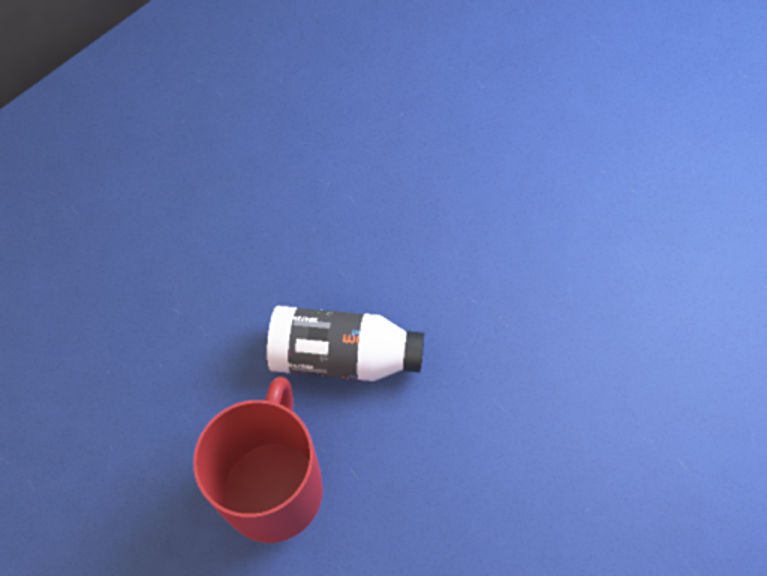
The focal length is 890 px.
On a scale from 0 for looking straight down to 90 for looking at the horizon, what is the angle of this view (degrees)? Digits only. 27
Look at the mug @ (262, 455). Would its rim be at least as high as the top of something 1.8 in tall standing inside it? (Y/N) Y
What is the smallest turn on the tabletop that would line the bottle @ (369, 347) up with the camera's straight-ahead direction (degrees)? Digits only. 80
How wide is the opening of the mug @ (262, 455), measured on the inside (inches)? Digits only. 2.8
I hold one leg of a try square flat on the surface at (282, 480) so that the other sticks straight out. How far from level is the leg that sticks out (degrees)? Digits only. 90
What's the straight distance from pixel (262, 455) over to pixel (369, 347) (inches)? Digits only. 4.4
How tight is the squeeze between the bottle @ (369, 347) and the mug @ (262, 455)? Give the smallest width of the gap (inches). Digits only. 0.8
